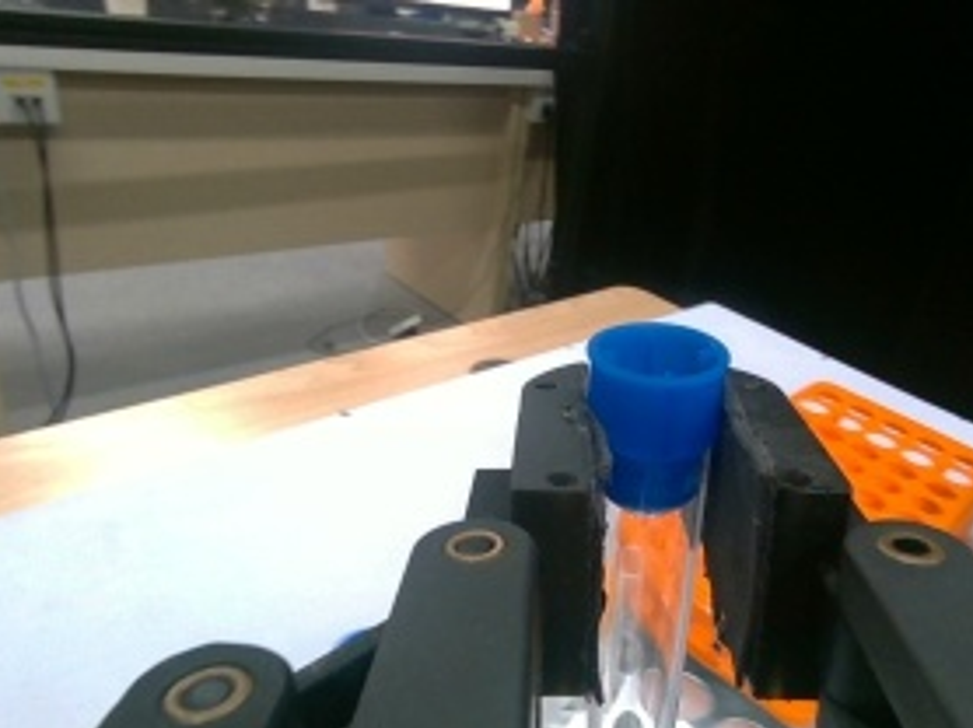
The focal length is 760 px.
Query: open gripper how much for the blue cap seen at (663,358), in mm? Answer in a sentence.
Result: The estimated width of the blue cap seen at (663,358) is 16 mm.
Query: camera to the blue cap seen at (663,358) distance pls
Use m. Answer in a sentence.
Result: From where the picture was taken, the blue cap seen at (663,358) is about 0.110 m away.
